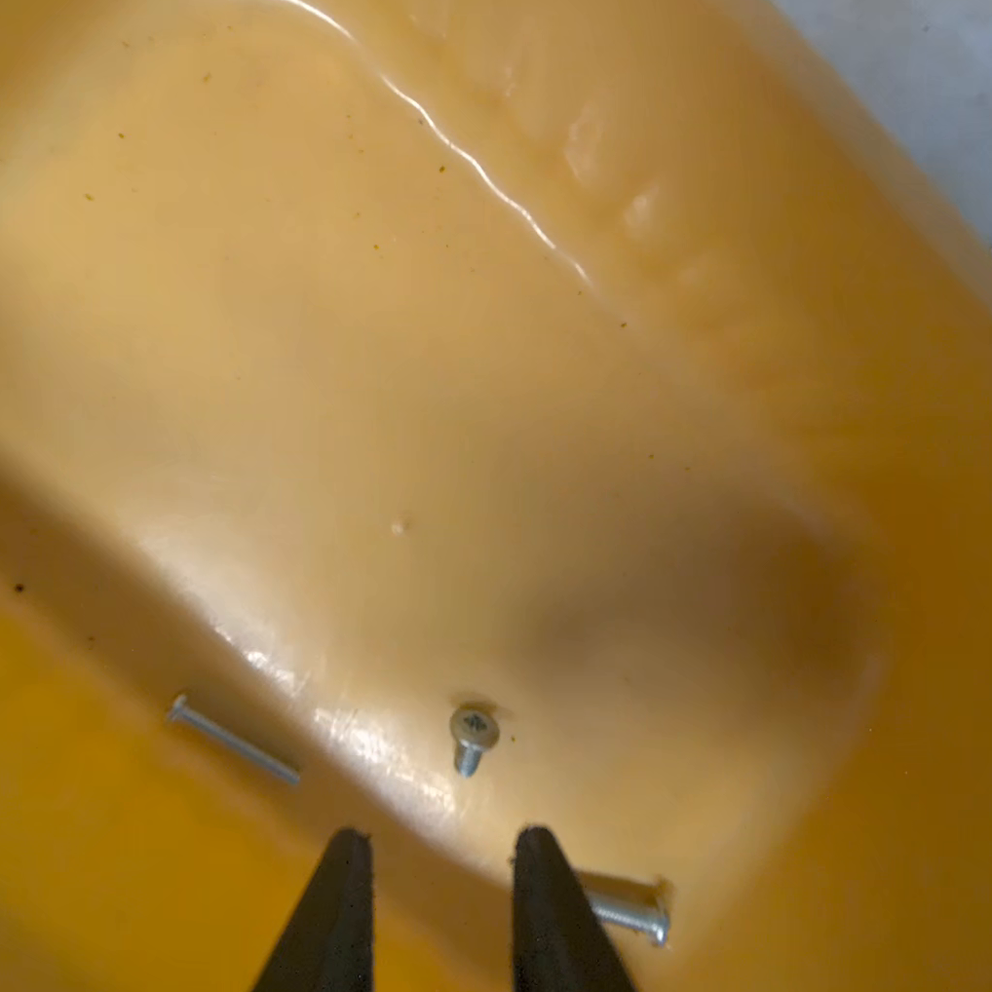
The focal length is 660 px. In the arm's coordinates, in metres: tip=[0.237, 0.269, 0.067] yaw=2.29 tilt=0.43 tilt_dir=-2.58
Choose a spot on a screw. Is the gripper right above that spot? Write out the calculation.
Screw: pixel (471, 727)
Spot straight below the gripper: (392, 722)
Error right in the image ~ 0.018 m
Error up in the image ~ -0.001 m
Image right, in the arm's axes = (cos(yaw), sin(yaw)) = (cos(2.29), sin(2.29)) = (-0.659, 0.752)
Image up, in the arm's axes = (-sin(yaw), cos(yaw)) = (-0.752, -0.659)
Move = error right * image right + error up * image up = 0.018 * (-0.659, 0.752) + (-0.001) * (-0.752, -0.659) = (-0.011, 0.014) m
Goal = tip + move = (0.237, 0.269) + (-0.011, 0.014) = (0.226, 0.283) m
Length of the move = sqrt((-0.011)**2 + 0.014**2) = 0.018 m
Lined up (within 0.02 m)? 0.018 < 0.02, so yes
